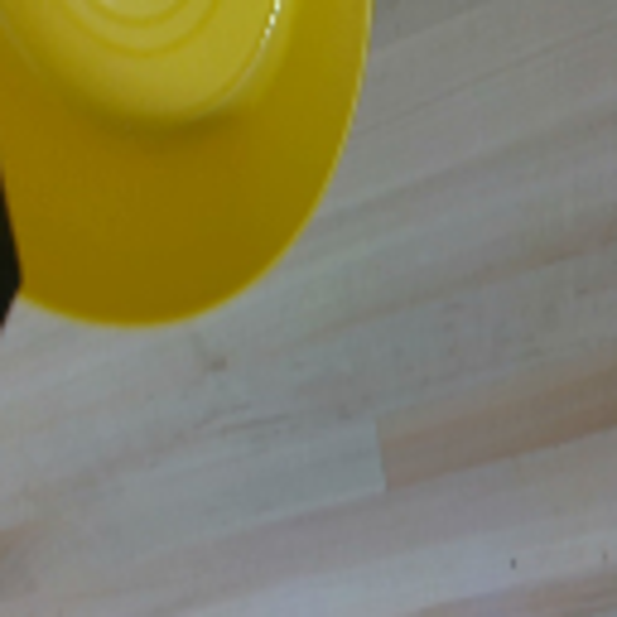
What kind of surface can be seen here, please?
A pale, wood-grained surface
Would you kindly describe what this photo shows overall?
A glossy yellow, rounded object with a wide rim and a raised centre, like a dish or bowl, is partly in view at the upper left. It lies on a pale, wood-grained surface, and a small dark shape shows at the left edge. The rest of the surface is mostly clear.
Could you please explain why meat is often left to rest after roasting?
Resting lets the juices settle back through the meat, so less is lost when it is carved.
In terms of depth, which comes first from the camera: the yellow bowl near (171, 147) or the spot at (339, 253)?
yellow bowl near (171, 147)
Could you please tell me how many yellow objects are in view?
Just one
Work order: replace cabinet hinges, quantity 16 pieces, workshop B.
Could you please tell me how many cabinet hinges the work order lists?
The work order lists 16 pieces.
